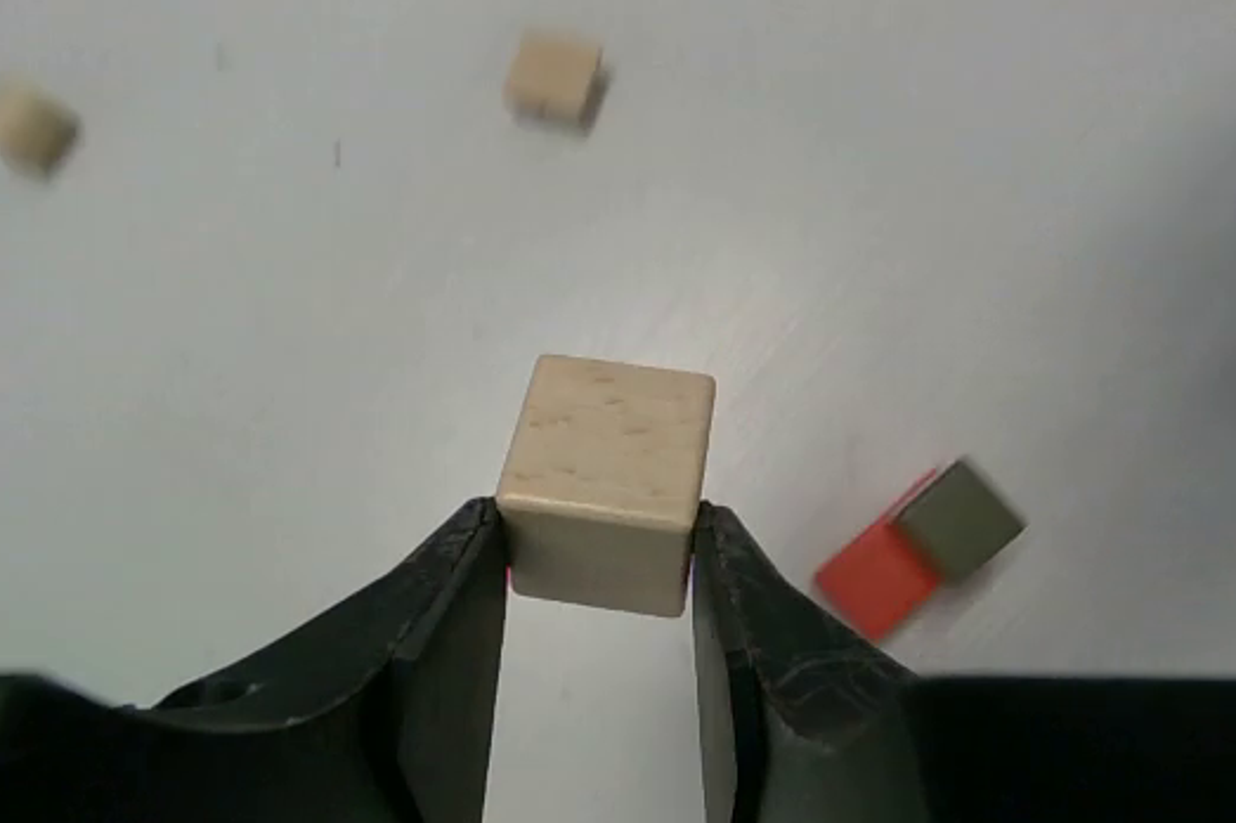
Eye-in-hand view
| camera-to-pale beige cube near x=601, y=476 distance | 13.2 cm |
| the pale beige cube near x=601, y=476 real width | 2.8 cm |
